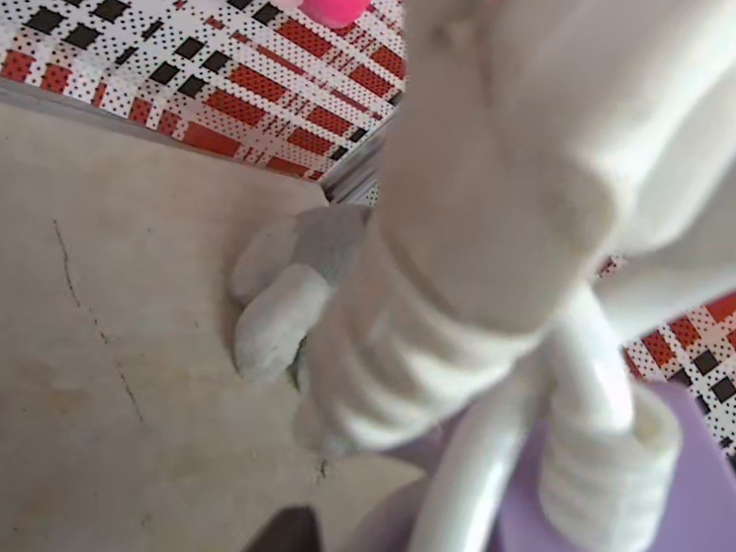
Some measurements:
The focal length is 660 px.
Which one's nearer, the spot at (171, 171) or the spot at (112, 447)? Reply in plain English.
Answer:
That's the spot at (112, 447).
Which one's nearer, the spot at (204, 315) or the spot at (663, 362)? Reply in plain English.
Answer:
That's the spot at (204, 315).
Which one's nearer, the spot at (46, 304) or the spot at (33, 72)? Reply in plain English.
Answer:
That's the spot at (46, 304).
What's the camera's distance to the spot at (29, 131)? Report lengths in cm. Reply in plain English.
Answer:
About 54.9 cm.
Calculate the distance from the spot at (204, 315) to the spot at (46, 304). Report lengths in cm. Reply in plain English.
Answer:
approx 12.2 cm
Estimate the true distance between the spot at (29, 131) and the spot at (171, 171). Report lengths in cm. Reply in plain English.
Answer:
I'd say 12.5 cm.
